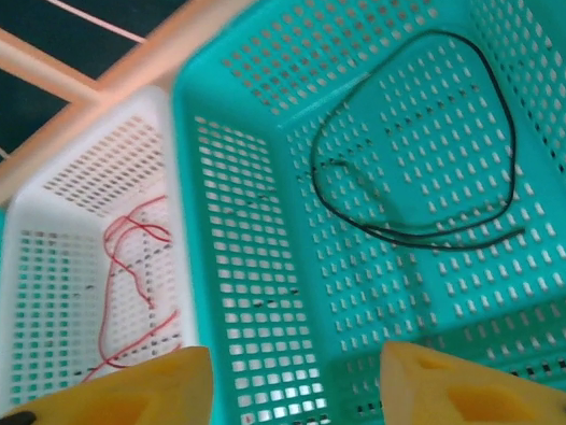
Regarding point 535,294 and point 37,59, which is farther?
point 37,59

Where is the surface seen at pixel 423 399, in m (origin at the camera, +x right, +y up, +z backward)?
(0.022, -0.030, -0.068)

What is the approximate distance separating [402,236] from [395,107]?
4.34 inches

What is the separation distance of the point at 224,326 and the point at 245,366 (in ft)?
0.10

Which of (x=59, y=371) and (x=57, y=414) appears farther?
(x=59, y=371)

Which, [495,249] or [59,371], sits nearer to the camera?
[495,249]

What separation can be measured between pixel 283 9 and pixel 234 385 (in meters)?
0.27

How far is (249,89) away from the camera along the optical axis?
382mm

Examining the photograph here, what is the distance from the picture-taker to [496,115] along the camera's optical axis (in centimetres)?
30.2

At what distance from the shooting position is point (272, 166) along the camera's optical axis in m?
0.40

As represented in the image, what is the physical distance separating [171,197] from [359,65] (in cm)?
19.8

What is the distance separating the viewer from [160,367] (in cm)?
7.9

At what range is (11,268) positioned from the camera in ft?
1.48

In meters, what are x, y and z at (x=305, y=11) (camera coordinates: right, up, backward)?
(0.017, 0.157, -0.328)

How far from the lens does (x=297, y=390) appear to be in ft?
0.98

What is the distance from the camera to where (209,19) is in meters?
0.39

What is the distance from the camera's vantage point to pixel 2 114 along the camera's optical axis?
17.59 inches
